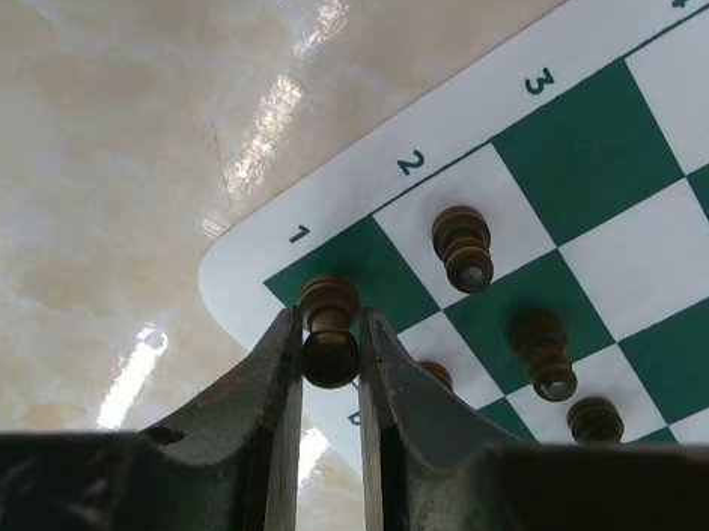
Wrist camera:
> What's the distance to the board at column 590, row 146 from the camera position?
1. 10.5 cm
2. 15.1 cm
2
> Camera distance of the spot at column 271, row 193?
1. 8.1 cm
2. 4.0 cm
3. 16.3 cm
3
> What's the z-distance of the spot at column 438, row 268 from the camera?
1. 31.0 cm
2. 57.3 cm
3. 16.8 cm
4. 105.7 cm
3
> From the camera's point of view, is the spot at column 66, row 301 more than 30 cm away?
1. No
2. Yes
1
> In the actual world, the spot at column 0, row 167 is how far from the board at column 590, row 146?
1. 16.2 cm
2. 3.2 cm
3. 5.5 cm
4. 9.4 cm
1
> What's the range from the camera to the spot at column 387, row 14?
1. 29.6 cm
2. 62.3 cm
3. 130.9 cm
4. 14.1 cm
4
